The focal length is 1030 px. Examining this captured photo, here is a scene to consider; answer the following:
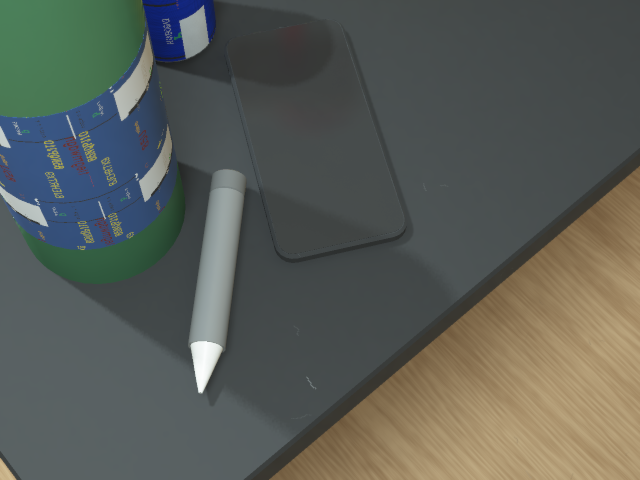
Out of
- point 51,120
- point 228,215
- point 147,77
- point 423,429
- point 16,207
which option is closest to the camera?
point 51,120

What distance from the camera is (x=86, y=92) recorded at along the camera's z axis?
40.1 cm

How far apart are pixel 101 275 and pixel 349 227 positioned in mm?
131

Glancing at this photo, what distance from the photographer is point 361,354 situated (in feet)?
1.720

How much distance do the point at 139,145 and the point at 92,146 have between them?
0.097ft

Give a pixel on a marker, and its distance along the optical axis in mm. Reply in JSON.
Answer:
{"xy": [216, 272], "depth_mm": 524}

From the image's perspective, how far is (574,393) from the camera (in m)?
1.235

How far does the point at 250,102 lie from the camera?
584mm

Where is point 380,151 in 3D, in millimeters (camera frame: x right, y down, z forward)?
(33, -49, 570)

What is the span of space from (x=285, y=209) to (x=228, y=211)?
1.25 inches

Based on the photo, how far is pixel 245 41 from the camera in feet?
1.979

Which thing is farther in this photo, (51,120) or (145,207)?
(145,207)

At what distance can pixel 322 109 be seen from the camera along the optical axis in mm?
582

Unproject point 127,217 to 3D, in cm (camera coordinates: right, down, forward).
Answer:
(-9.1, -1.1, 49.2)

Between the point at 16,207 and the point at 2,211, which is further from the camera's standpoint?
the point at 2,211

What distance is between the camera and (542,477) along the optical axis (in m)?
1.189

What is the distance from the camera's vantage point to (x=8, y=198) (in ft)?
1.578

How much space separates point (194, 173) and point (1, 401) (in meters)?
0.158
